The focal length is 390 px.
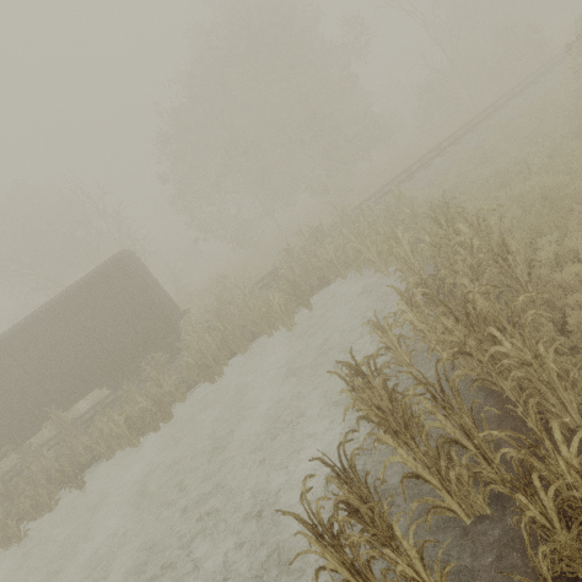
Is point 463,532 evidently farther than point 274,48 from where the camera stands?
No

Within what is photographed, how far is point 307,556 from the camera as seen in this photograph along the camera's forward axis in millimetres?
6069

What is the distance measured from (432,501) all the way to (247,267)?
1905 cm

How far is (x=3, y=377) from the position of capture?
1539 centimetres

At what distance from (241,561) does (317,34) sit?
33055mm

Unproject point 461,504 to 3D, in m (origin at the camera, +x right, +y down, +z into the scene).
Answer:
(1.87, 2.31, 4.52)

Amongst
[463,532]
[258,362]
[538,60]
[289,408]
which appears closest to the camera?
[463,532]

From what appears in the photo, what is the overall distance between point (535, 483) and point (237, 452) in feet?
24.1

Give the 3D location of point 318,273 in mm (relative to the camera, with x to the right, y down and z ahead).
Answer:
(1095, -778, 15568)

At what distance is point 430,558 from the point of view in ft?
16.0

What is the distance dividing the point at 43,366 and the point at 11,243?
27.0 meters

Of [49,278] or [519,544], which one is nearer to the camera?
[519,544]

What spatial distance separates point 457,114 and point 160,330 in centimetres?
2409

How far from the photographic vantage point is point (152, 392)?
537 inches

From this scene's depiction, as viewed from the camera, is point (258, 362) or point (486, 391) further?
point (258, 362)

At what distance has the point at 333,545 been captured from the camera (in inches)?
169

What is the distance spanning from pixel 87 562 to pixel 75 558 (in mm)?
877

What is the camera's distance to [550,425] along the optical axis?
15.9 feet

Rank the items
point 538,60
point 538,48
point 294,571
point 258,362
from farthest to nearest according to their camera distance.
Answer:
point 538,48, point 538,60, point 258,362, point 294,571

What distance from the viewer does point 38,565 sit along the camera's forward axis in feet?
38.4

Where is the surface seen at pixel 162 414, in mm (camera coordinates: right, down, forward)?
(-4236, 3993, 13454)

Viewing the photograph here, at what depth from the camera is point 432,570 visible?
4767mm

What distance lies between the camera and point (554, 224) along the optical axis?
794 centimetres
